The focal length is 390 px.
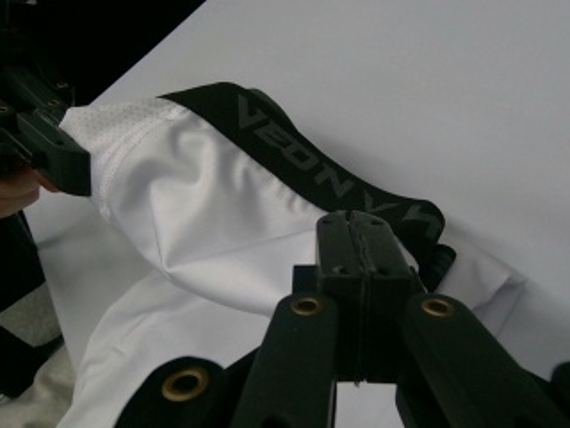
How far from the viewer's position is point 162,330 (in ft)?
0.804

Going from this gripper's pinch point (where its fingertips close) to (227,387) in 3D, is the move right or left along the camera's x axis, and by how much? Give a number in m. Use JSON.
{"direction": "left", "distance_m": 0.024}

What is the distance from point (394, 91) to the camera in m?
0.264

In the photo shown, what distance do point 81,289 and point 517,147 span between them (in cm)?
32.3

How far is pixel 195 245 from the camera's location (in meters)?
0.163

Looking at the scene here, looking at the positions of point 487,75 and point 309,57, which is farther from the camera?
point 309,57

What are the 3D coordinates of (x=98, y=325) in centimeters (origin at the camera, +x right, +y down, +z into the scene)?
(-12.3, 7.4, 26.3)

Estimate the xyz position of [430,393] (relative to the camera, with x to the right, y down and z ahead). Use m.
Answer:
(0.024, 0.029, 0.062)

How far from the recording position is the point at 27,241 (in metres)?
0.417

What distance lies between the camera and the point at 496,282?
6.39 inches

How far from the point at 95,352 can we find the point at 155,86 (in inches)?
13.32

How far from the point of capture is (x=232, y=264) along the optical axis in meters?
0.153

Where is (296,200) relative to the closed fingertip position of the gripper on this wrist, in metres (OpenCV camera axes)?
(-0.011, -0.014, 0.052)

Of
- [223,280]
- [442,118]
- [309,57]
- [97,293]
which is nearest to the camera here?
[223,280]

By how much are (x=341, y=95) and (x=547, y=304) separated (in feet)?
0.657

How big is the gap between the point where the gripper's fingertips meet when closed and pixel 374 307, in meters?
0.036

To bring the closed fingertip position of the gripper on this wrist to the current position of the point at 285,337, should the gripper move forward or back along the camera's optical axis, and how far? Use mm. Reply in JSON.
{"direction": "back", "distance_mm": 48}

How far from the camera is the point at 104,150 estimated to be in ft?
0.550

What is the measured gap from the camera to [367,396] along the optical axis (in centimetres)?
16.5

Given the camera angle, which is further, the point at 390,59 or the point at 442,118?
the point at 390,59

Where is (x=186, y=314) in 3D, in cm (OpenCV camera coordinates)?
(-6.1, 6.3, 24.4)

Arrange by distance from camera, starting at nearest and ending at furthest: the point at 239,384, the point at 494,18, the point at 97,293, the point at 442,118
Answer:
1. the point at 239,384
2. the point at 442,118
3. the point at 494,18
4. the point at 97,293

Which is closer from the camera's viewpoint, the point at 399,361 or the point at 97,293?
the point at 399,361

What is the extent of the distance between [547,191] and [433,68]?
0.406 ft

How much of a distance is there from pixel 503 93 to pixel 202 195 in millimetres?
182

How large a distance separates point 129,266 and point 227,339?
0.402 ft

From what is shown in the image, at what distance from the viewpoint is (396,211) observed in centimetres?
16.9
